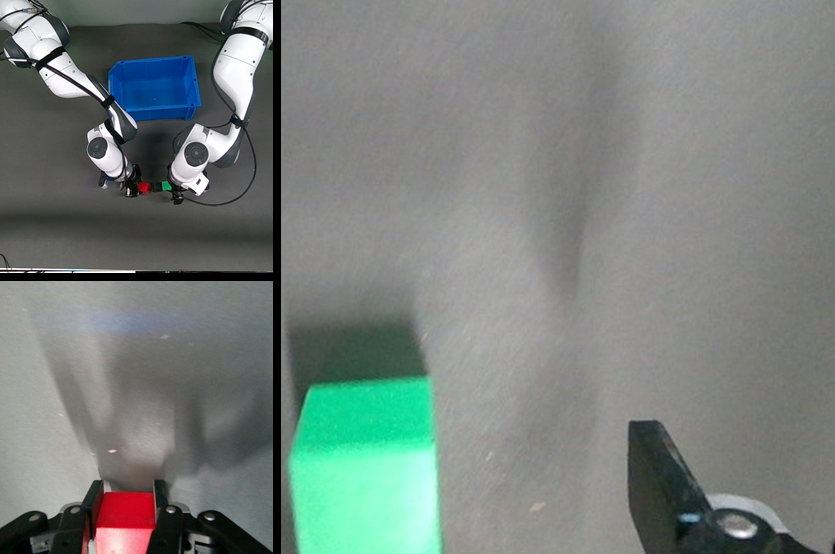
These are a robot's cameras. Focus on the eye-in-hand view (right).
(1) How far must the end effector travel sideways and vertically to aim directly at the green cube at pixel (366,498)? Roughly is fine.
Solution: Go 17 mm left and 6 mm down.
